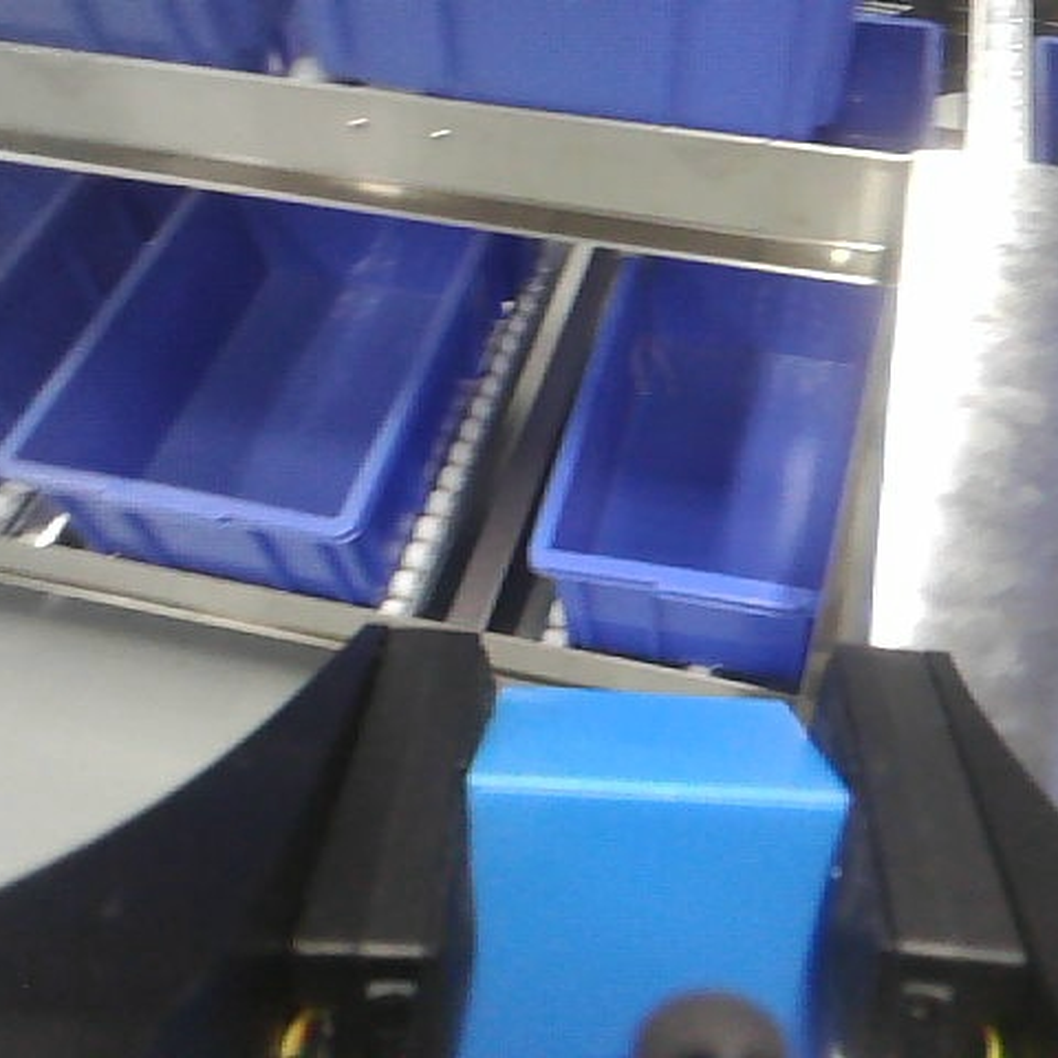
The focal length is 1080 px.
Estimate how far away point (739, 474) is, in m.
1.199
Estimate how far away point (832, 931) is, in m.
0.091
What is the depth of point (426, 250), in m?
1.368
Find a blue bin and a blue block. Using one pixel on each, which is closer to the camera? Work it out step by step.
Blue bin: pixel (688, 512), depth ≈ 115.7 cm
Blue block: pixel (655, 832), depth ≈ 9.2 cm
Comparison: 9.2 < 115.7
Answer: blue block
